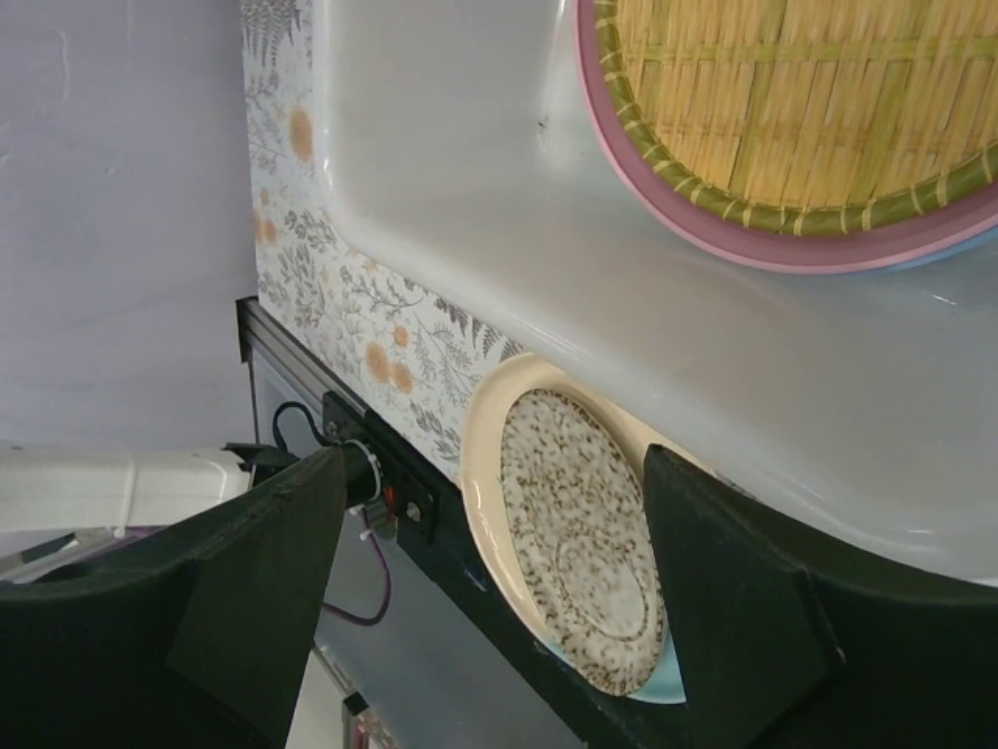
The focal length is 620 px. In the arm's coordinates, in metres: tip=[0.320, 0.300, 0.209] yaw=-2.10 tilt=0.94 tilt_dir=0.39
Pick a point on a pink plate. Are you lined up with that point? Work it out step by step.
Pink plate: at (906, 242)
Going straight down, the gripper lands at: (648, 393)
Error right in the image ~ 0.037 m
Error up in the image ~ 0.041 m
Image right, in the arm's axes = (cos(yaw), sin(yaw)) = (cos(-2.10), sin(-2.10)) = (-0.505, -0.863)
Image up, in the arm's axes = (-sin(yaw), cos(yaw)) = (0.863, -0.505)
Move = error right * image right + error up * image up = 0.037 * (-0.505, -0.863) + 0.041 * (0.863, -0.505) = (0.017, -0.053) m
Target = tip + move = (0.320, 0.300) + (0.017, -0.053) = (0.337, 0.247) m
Distance to move = sqrt(0.017**2 + (-0.053)**2) = 0.056 m
Lined up (within 0.02 m)? 0.056 >= 0.02, so no
